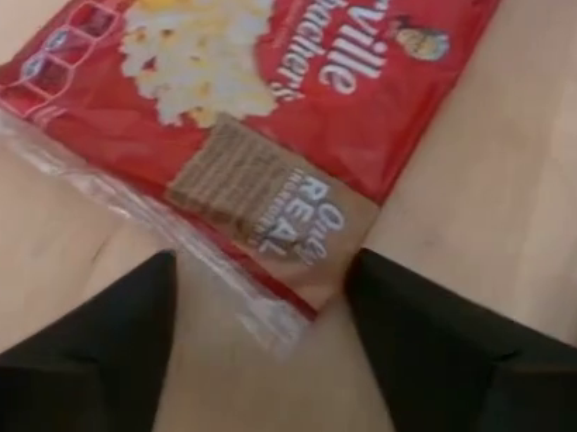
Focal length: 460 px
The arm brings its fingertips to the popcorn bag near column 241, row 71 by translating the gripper 1 centimetre left, 5 centimetres up and 3 centimetres forward.
